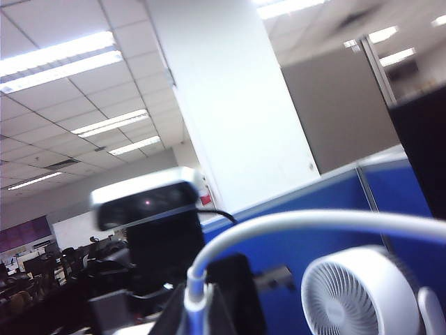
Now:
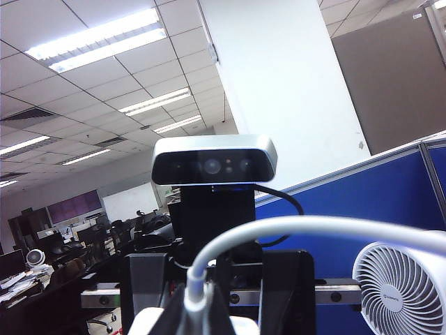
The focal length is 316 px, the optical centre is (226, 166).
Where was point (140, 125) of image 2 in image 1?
[94, 146]
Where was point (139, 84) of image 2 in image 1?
[94, 105]
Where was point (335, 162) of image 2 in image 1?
[288, 183]
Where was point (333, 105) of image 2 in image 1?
[284, 128]
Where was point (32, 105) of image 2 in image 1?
out of view
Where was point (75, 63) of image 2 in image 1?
[24, 83]
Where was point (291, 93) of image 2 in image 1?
[246, 117]
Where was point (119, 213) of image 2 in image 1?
[71, 240]
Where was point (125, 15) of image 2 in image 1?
[79, 37]
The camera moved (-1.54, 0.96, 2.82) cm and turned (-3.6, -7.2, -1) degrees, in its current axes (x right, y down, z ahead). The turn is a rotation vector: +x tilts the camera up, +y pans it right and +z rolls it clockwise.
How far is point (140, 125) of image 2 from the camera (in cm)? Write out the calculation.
Same point in image 1: (94, 146)
Lens distortion: small
With the camera's turn undone = (94, 146) rotated by (3.6, 7.2, 1) degrees = (138, 125)
Shift in x = 138 − 140 = -2 px, too small to triangulate
Depth ≈ 543.7 cm
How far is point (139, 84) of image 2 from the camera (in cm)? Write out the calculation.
Same point in image 1: (94, 105)
Lens distortion: small
With the camera's turn undone = (94, 105) rotated by (3.6, 7.2, 1) degrees = (138, 85)
Shift in x = 138 − 139 = -1 px, too small to triangulate
Depth ≈ 403.2 cm
